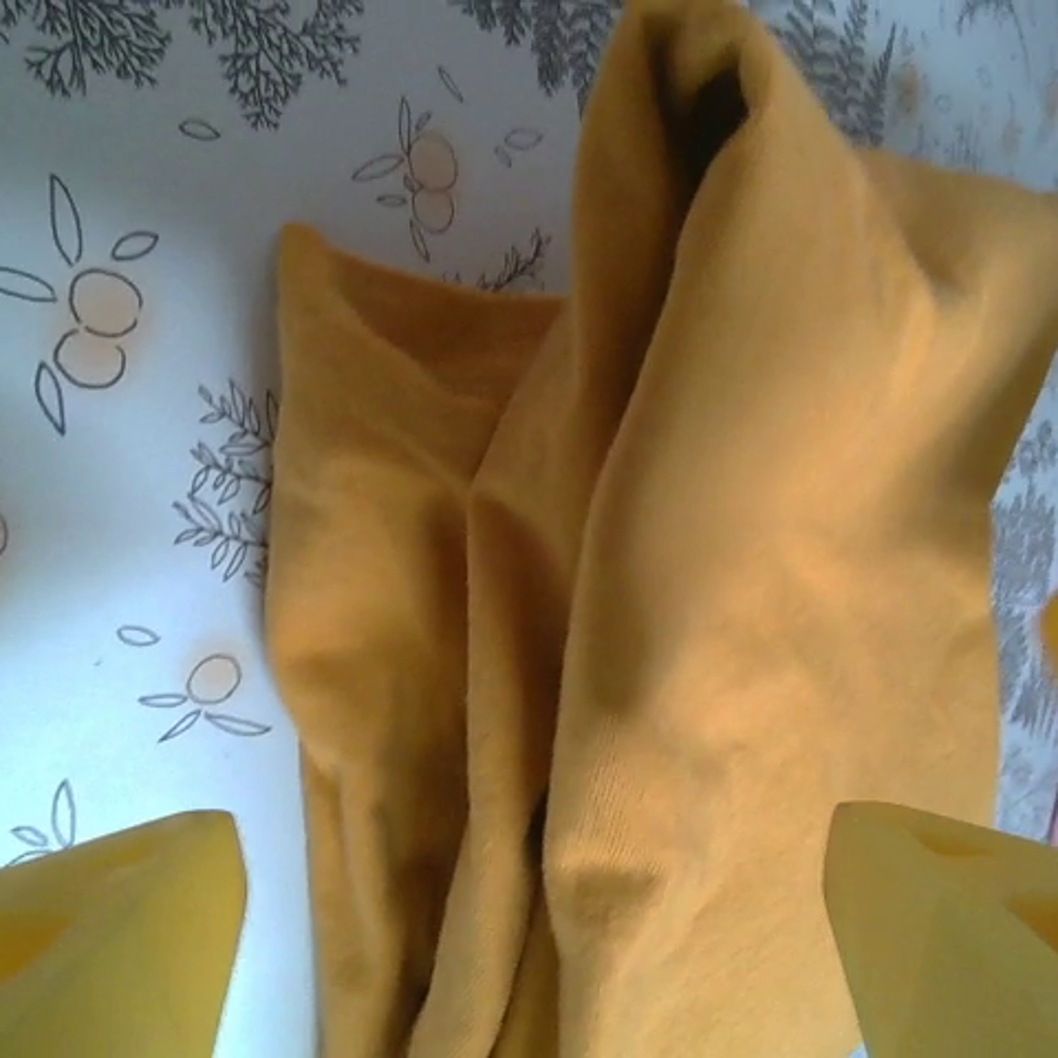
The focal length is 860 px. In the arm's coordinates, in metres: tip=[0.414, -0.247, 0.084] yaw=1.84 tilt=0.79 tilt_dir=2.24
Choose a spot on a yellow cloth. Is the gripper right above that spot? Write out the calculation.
Yellow cloth: pixel (655, 527)
Spot straight below the gripper: (271, 699)
Offset right in the picture ≈ 0.021 m
Offset up in the picture ≈ 0.032 m
Picture right, in the arm's axes = (cos(yaw), sin(yaw)) = (cos(1.84), sin(1.84)) = (-0.266, 0.964)
Picture up, in the arm's axes = (-sin(yaw), cos(yaw)) = (-0.964, -0.266)
Move = offset right × picture right + offset up × picture up = 0.021 × (-0.266, 0.964) + 0.032 × (-0.964, -0.266) = (-0.036, 0.012) m
Goal = tip + move = (0.414, -0.247) + (-0.036, 0.012) = (0.378, -0.235) m
Distance to move = √((-0.036)² + 0.012²) = 0.038 m
Lined up (within 0.02 m)? 0.038 ≥ 0.02, so no
